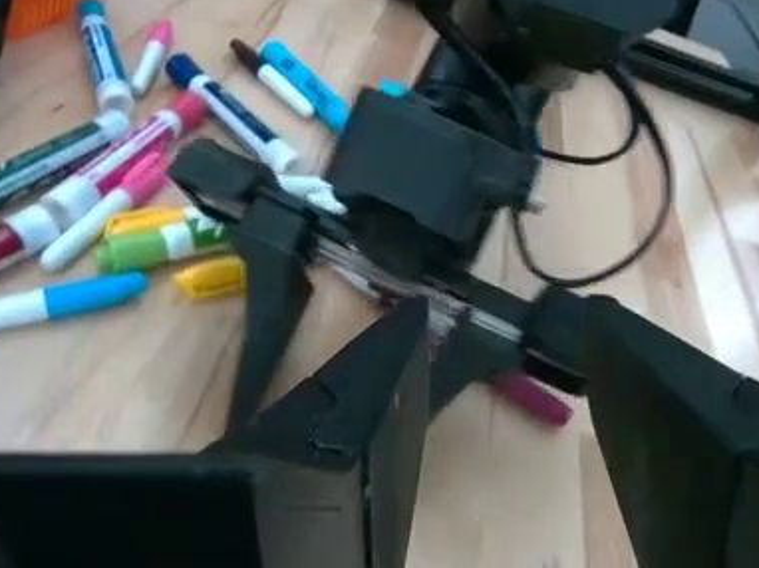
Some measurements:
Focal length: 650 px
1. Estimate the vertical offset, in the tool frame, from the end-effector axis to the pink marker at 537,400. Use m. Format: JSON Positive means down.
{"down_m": 0.125}
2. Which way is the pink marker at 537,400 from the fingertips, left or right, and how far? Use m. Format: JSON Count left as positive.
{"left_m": -0.029}
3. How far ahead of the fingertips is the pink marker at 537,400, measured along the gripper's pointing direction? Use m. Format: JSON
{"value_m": 0.153}
